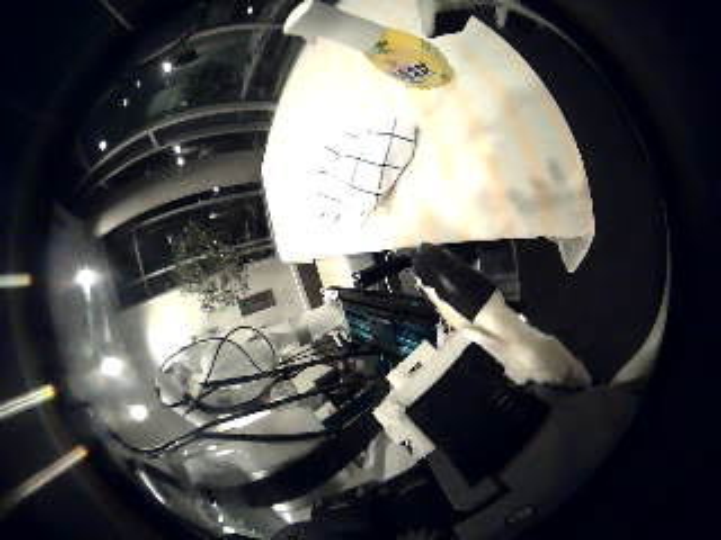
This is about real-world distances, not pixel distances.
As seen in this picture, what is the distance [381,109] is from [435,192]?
22.7 cm

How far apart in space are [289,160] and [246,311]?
289.6 centimetres

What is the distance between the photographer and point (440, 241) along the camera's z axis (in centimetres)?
29.2

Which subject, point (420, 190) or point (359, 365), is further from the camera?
point (359, 365)

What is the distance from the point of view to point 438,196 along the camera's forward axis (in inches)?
10.59

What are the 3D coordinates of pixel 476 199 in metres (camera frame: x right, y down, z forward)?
(0.180, -0.100, 0.219)

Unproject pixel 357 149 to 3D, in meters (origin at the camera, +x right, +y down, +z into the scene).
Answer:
(-0.002, -0.222, 0.292)

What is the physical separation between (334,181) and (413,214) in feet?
0.596

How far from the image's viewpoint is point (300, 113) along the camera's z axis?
548mm

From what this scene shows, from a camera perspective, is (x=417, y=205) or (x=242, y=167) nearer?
(x=417, y=205)

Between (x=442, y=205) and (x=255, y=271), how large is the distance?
10.779ft

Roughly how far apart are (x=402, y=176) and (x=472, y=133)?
15.4 centimetres

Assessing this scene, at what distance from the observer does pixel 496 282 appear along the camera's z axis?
1.586 feet

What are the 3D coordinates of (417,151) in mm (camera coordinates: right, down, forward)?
(108, -206, 267)

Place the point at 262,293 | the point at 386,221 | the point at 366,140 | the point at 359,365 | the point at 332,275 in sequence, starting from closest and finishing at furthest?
the point at 366,140
the point at 386,221
the point at 359,365
the point at 332,275
the point at 262,293

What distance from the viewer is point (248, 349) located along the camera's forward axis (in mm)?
340

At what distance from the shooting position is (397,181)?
32.4 cm

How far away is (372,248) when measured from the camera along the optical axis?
0.443 metres

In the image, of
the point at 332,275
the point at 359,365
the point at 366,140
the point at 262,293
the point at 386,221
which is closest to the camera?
the point at 366,140

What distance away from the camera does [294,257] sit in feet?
3.635

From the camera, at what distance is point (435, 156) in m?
0.245

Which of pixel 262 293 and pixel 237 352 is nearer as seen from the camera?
pixel 237 352

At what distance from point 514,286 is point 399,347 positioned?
437 mm
